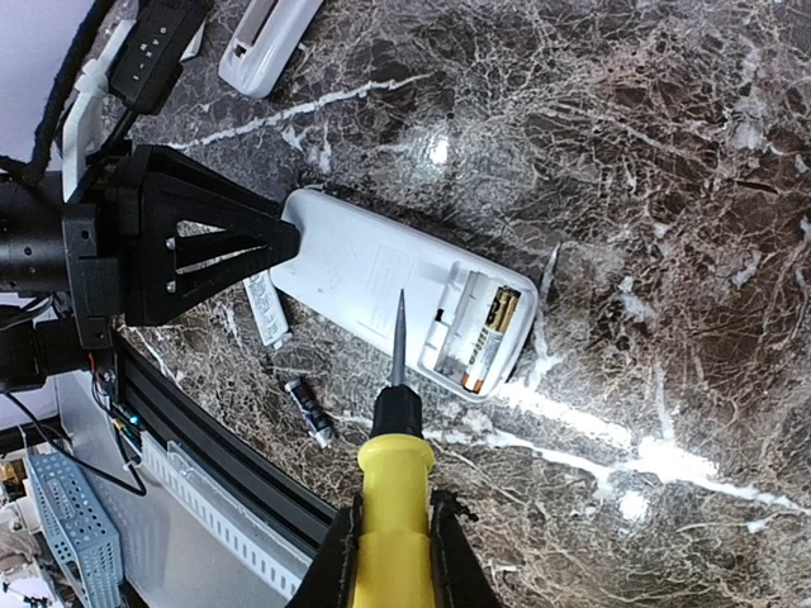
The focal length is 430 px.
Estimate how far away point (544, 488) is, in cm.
17.3
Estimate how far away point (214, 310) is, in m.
0.278
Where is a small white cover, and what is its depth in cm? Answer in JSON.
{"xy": [264, 310], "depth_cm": 24.1}
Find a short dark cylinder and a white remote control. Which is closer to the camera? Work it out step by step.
Short dark cylinder: at (308, 412), depth ≈ 23.6 cm
White remote control: at (374, 272), depth ≈ 18.5 cm
Depths: 18.5 < 23.6
Closer to the camera: white remote control
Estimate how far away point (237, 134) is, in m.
0.249
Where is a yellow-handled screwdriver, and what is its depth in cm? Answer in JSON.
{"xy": [394, 488], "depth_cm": 8.9}
